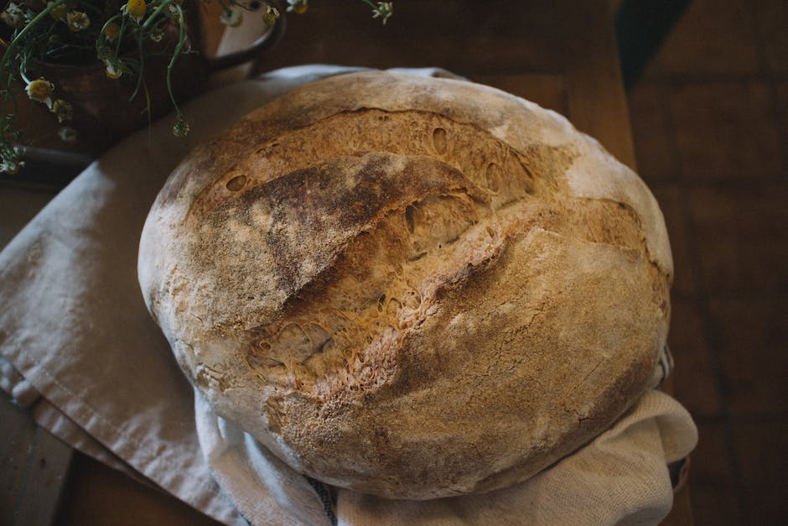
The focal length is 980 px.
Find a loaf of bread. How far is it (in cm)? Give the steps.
Position in the image: (412, 281)
Opposite edges: (143, 252), (667, 315)
Span in the image = √((667 − 143)² + (315 − 252)²) = 528 px
Actual span ≈ 29.0 cm
Distance = focal length × actual span / span in the image = 980 × 29.0 / 528 = 53.8 cm
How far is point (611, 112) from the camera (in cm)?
69.9
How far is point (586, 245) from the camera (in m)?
0.545
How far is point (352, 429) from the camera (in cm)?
52.5
